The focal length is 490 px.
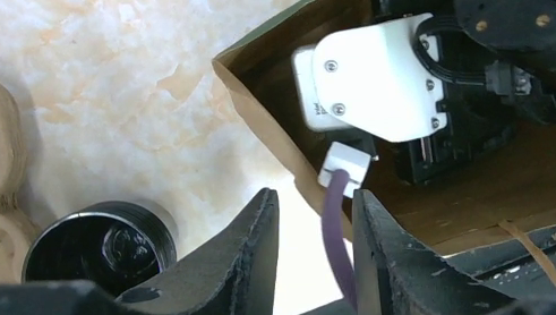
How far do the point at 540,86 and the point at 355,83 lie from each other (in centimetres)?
8.1

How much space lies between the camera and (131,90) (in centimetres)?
45.7

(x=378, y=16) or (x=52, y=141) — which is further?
(x=52, y=141)

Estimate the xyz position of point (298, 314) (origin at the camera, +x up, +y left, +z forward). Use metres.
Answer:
(-0.150, -0.021, 0.475)

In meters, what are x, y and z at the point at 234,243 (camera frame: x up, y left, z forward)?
(-0.017, 0.009, 0.102)

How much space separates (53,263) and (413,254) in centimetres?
32.2

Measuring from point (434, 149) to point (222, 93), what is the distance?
253 millimetres

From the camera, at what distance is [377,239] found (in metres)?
0.10

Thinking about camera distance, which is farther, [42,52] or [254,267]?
[42,52]

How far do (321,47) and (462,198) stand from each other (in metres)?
0.12

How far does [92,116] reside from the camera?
45.7 cm

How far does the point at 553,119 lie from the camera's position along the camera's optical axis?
0.21m

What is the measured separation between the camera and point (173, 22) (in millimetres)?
455

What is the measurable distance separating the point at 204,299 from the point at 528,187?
231mm

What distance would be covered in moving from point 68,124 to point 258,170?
17.7 centimetres

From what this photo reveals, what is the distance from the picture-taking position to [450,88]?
24.5 cm

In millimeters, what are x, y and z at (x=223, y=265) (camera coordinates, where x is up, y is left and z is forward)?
(-19, 10, 90)

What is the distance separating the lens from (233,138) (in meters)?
0.46

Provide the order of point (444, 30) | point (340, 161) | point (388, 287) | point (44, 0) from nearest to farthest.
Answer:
point (388, 287)
point (340, 161)
point (444, 30)
point (44, 0)

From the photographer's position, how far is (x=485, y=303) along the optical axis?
6.9cm

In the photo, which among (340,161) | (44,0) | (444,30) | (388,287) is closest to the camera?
(388,287)

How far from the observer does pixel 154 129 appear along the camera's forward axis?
46.0cm

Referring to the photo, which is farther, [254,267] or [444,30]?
[444,30]
